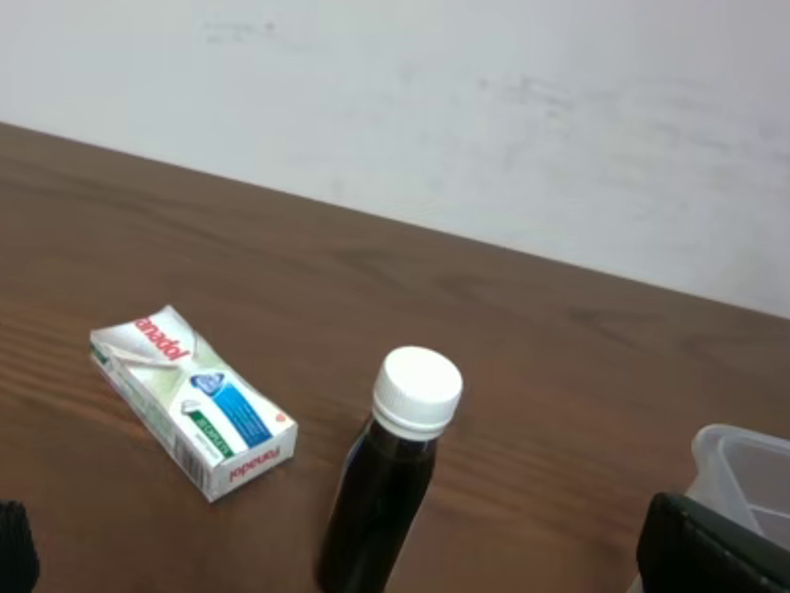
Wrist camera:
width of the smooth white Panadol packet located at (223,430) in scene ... 48 mm
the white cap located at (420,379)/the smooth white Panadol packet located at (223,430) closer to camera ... the white cap
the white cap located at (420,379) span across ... 29 mm
